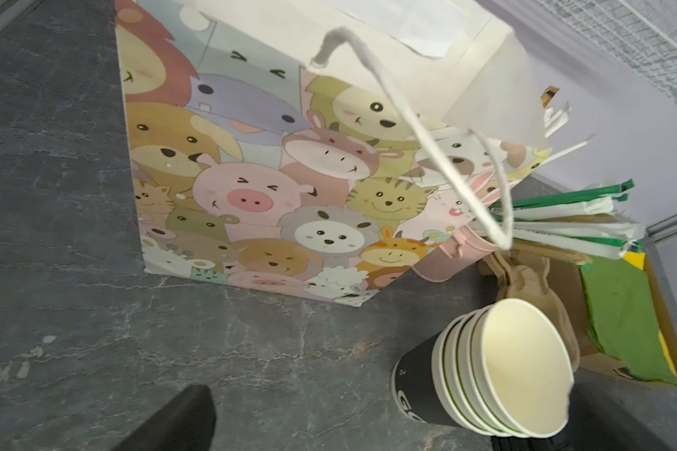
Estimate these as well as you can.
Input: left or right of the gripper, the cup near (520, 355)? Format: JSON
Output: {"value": "right"}
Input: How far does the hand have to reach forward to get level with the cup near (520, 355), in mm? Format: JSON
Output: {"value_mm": 152}
